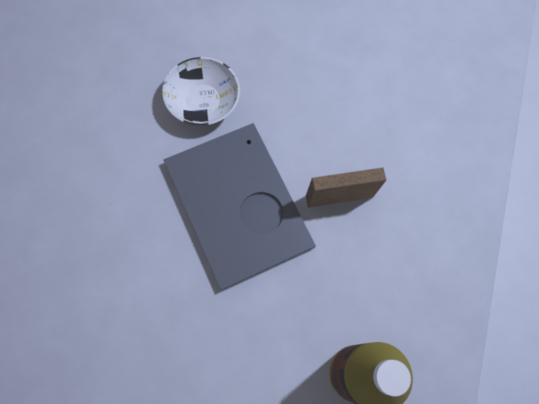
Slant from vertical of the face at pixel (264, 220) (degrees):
90
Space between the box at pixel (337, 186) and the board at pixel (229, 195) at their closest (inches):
0.6
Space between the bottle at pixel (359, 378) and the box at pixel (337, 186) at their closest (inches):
7.0
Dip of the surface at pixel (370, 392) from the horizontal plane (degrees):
59
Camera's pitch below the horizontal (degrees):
72
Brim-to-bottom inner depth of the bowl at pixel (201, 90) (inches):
1.0
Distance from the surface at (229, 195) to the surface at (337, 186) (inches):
5.5
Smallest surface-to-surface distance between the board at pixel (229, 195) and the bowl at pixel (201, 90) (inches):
0.7
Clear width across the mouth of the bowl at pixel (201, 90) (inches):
3.8
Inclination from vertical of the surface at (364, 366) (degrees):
31
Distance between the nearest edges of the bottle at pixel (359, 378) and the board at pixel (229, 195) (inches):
4.8
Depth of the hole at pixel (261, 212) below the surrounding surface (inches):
0.2
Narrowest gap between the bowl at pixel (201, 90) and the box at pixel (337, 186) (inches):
5.6
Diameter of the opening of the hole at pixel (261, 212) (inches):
2.2
